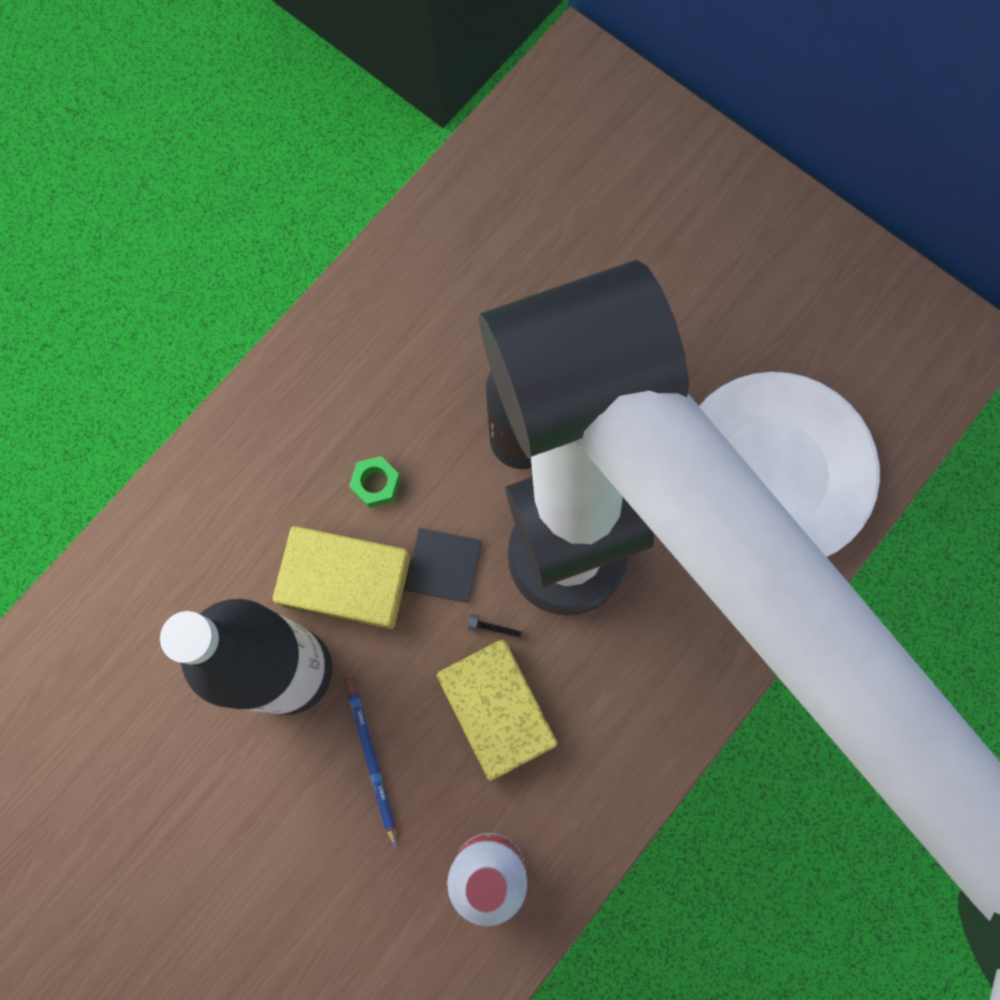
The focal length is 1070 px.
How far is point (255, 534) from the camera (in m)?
0.953
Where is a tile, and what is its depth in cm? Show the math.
Location: (443, 565)
Opposite edges: (412, 558), (474, 571)
Apparent size = sqrt((474 - 412)^2 + (571 - 558)^2) = 63 px
Physical size ≈ 5.6 cm
Depth = focal length * physical size / apparent size = 1070 * 5.6 / 63 = 95.1 cm
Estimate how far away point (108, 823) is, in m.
0.900
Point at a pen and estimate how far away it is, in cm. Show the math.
Location: (370, 758)
Opposite edges: (348, 678), (395, 845)
Apparent size = sqrt((395 - 348)^2 + (845 - 678)^2) = 173 px
Physical size ≈ 14.4 cm
Depth = focal length * physical size / apparent size = 1070 * 14.4 / 173 = 89.1 cm
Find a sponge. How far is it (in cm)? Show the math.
Location: (496, 709)
Opposite edges: (469, 656), (523, 763)
Apparent size = sqrt((523 - 469)^2 + (763 - 656)^2) = 120 px
Physical size ≈ 9.8 cm
Depth = focal length * physical size / apparent size = 1070 * 9.8 / 120 = 87.4 cm
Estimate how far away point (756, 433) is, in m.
0.965
